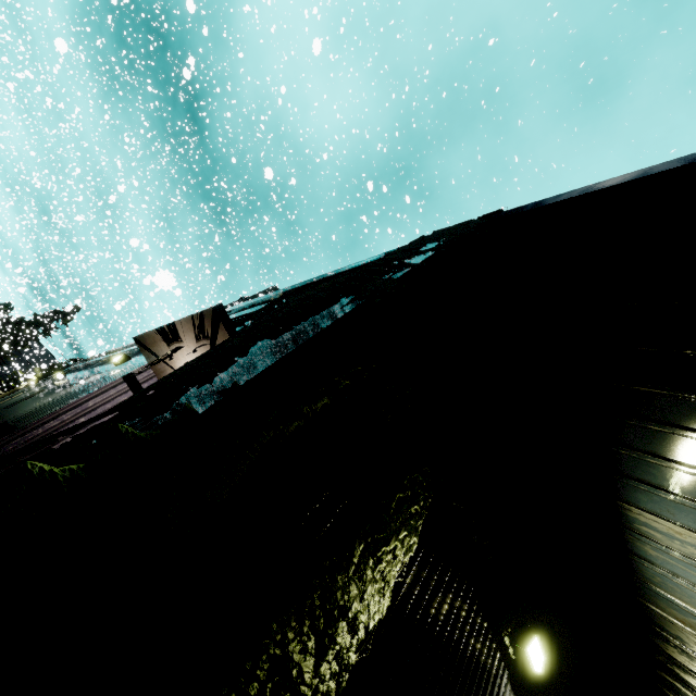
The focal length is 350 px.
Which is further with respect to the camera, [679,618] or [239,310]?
[239,310]

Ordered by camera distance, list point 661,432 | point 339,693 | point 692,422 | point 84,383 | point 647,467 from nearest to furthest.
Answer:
point 339,693 → point 692,422 → point 661,432 → point 647,467 → point 84,383

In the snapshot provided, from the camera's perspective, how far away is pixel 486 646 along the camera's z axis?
3518 millimetres

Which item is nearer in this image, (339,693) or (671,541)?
(339,693)

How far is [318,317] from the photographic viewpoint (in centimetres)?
246

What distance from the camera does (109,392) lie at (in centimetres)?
561

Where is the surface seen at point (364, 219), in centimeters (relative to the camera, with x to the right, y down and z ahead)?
(47, -359, 970)

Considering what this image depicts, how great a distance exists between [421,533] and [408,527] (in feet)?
1.67

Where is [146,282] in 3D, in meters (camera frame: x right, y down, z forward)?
(-4.71, -1.54, 8.13)

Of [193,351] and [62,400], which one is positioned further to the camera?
[62,400]

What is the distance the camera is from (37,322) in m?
53.4

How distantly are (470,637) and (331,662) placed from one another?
6.98 ft

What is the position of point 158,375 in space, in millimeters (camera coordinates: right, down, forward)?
(-3297, 482, 6047)

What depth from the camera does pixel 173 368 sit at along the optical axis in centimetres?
545

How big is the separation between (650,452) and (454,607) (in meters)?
2.79

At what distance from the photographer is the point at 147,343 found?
560 centimetres

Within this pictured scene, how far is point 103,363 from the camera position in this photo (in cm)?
1409

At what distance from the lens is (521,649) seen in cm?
399

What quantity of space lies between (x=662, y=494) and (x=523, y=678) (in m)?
2.70

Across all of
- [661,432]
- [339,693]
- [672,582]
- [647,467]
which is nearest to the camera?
[339,693]

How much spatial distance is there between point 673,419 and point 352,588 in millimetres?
3655

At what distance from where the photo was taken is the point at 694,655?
4.76 meters

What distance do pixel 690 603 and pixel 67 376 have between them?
56.2ft
